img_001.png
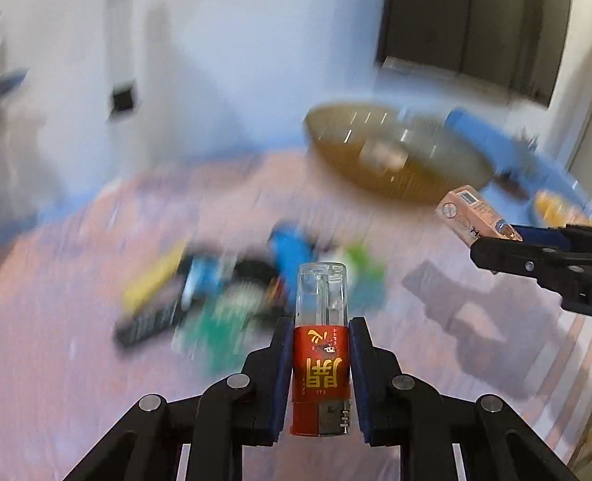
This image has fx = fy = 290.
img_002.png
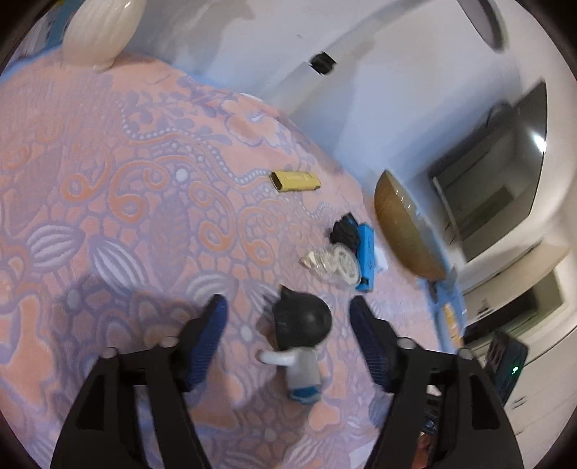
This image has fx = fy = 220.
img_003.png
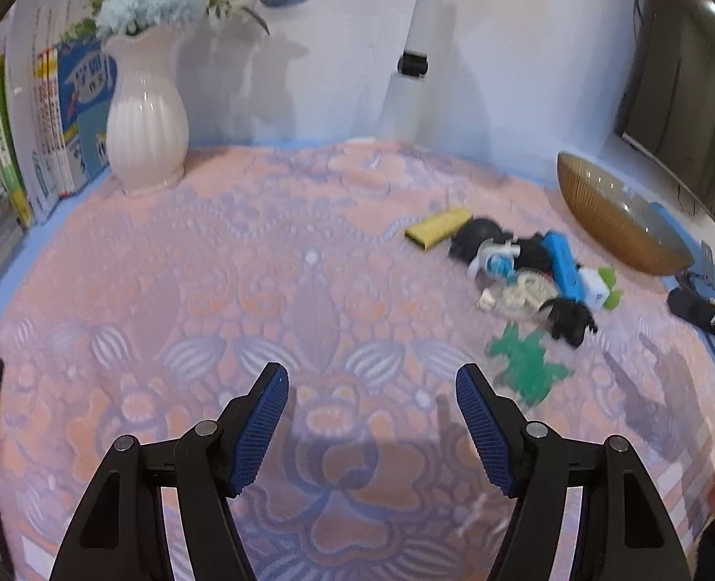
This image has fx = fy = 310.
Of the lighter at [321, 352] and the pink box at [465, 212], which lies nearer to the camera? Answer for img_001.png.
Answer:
the lighter
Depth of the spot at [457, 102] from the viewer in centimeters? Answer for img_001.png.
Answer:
65.6 cm
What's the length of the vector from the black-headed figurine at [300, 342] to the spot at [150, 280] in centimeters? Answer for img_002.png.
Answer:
8.8 cm
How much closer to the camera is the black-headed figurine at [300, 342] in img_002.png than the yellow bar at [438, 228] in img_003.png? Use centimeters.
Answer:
12.9 cm
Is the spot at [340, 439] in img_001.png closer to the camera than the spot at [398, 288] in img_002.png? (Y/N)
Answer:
Y
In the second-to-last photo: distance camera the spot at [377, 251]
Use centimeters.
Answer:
26.2 cm
